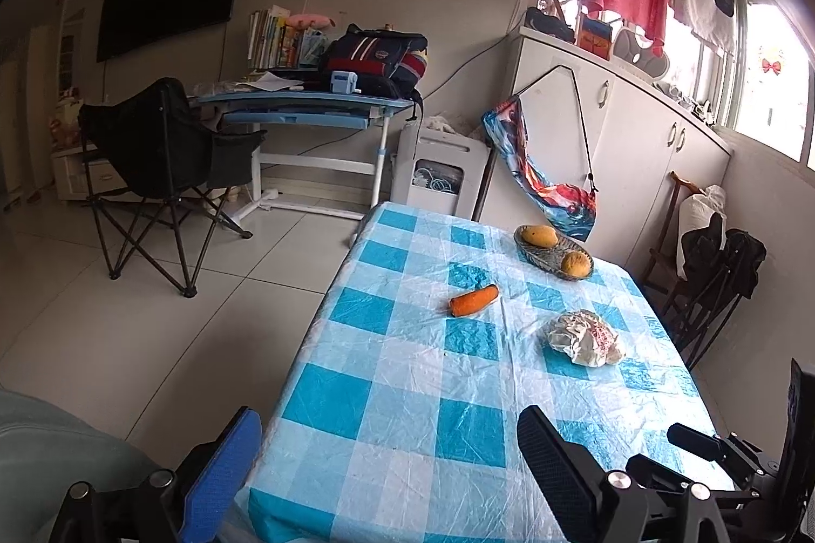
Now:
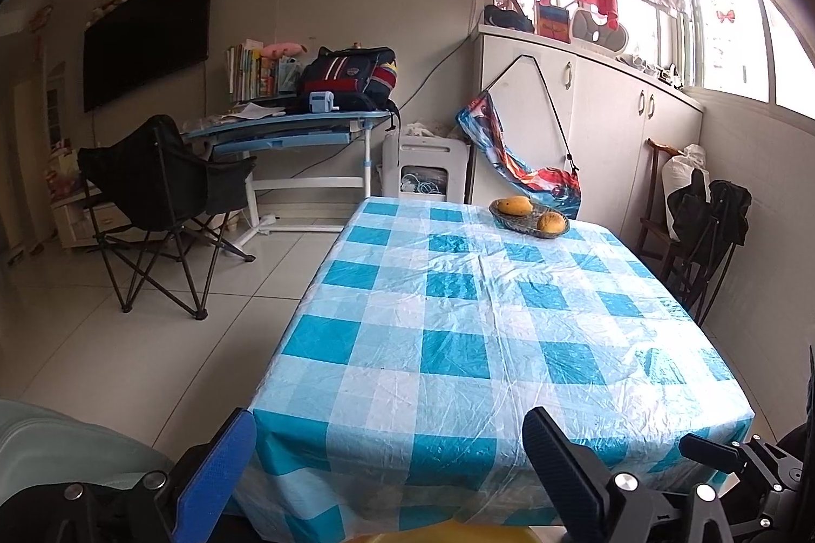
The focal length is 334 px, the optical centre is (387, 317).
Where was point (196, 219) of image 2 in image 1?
[196, 188]
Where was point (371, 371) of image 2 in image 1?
[382, 450]
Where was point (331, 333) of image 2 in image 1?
[339, 394]
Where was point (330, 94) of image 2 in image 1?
[354, 75]
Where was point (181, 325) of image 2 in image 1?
[169, 300]
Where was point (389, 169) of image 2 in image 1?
[403, 160]
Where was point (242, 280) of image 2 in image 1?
[237, 257]
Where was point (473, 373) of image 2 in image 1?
[489, 460]
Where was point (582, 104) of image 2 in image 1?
[612, 126]
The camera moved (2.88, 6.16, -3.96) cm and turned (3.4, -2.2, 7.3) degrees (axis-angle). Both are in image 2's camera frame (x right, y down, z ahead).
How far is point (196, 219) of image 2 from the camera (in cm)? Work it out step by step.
Same point in image 1: (196, 188)
Lens distortion: too large to triangulate
Depth: about 119.9 cm
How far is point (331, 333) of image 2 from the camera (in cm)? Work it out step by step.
Same point in image 1: (339, 394)
Lens distortion: small
With the camera's turn undone = (339, 394) rotated by (-3.4, 2.2, -7.3) degrees = (363, 420)
Shift in y = 420 - 333 = 87 px
Pixels from centre = 420 - 317 = 103 px
Depth = (focal length * move down - pixels from centre * move ahead) / shift = (334 * 6.16 - 103 * (-3.96)) / 87 = (2057.44 - (-407.88)) / 87 = 2465.32 / 87 = 28.3 cm
